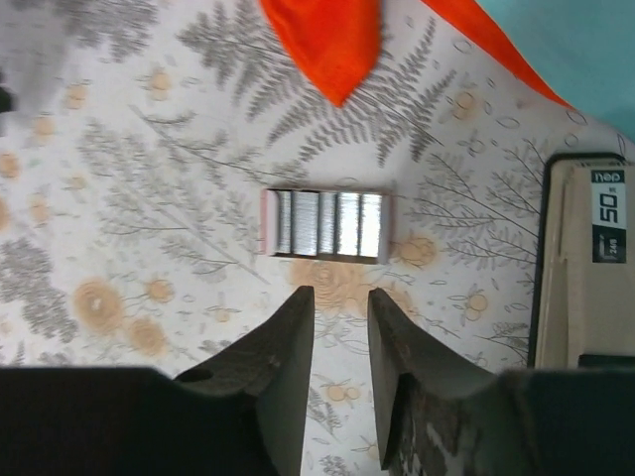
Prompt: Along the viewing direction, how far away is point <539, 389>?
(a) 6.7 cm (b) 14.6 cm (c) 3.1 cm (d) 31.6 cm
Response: c

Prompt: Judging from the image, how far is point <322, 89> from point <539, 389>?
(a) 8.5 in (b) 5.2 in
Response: a

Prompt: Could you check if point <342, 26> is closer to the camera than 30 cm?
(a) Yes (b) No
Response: a

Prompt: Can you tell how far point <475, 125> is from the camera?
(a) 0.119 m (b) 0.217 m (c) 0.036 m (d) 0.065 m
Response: b

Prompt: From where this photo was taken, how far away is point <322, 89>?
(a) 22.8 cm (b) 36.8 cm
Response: a

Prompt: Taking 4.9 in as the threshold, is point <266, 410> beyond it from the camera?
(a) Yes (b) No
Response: b

